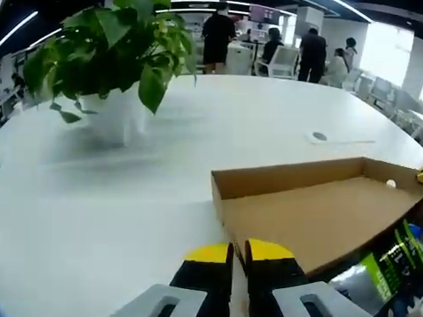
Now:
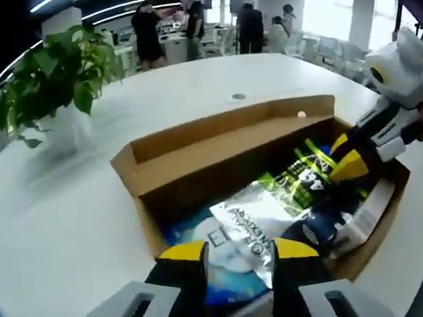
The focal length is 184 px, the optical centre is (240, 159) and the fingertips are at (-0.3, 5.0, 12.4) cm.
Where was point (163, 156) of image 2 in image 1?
[253, 197]
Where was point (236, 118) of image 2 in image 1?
[329, 170]
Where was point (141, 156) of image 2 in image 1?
[227, 190]
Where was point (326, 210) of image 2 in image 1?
[406, 295]
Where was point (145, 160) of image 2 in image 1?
[233, 197]
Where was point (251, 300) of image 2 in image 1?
out of view
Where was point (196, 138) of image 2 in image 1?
[289, 184]
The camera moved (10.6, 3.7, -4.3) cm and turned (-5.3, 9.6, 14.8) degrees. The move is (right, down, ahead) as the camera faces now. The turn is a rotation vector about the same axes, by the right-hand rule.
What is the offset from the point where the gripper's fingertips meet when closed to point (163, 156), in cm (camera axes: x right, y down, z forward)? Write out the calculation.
In image 1: (253, 197)
Lens distortion: too large to triangulate
Estimated depth ≈ 27.9 cm
Right of the camera ≈ -12.4 cm
Down from the camera ≈ -0.5 cm
Offset = (right, down, depth) - fingertips = (-12.4, -0.5, 27.9) - (-0.3, 5.0, 12.4) = (-12.1, -5.5, 15.5) cm
Would the fingertips close on that exact spot? no
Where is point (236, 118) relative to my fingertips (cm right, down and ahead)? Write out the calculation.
In image 1: (329, 170)
Lens distortion: too large to triangulate
Estimated depth ≈ 34.9 cm
Right of the camera ≈ -0.8 cm
Down from the camera ≈ -8.0 cm
Offset = (right, down, depth) - fingertips = (-0.8, -8.0, 34.9) - (-0.3, 5.0, 12.4) = (-0.5, -13.0, 22.5) cm
Would the fingertips close on that exact spot? no
